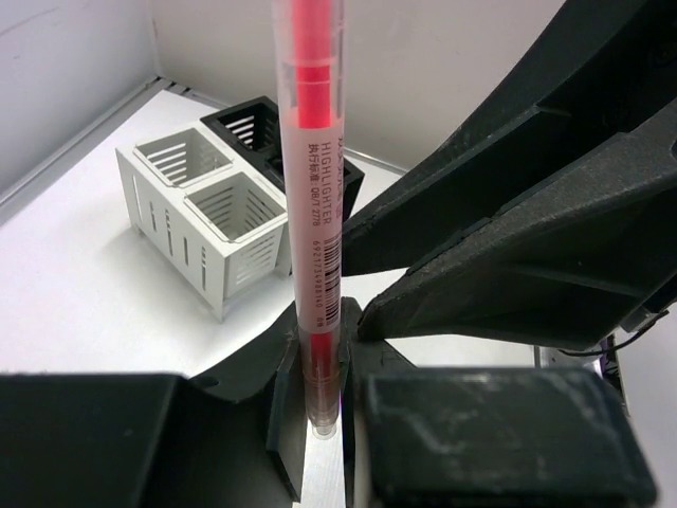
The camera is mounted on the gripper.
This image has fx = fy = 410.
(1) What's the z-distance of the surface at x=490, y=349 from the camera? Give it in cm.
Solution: around 55.0 cm
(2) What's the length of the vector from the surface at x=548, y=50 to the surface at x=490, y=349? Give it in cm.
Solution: around 49.6 cm
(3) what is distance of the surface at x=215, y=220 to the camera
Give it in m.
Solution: around 0.487 m
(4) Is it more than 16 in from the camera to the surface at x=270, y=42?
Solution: yep
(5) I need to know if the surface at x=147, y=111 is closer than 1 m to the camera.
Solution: yep
